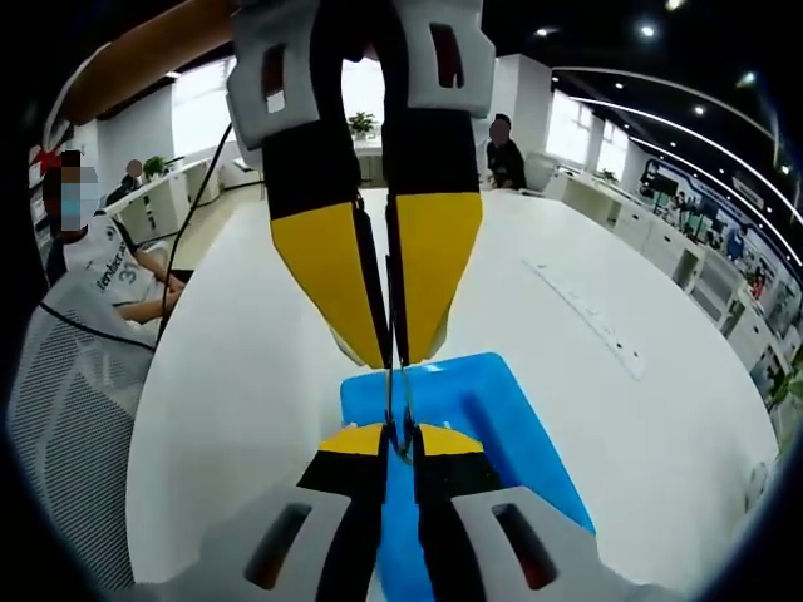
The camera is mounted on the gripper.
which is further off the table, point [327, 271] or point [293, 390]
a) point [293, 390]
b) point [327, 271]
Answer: b)
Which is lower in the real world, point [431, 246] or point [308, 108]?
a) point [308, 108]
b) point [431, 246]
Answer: b)
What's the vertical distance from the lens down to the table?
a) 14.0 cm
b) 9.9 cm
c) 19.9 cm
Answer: c)
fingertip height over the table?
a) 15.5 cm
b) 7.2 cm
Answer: b)
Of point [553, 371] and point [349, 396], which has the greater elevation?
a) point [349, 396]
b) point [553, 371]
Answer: a)
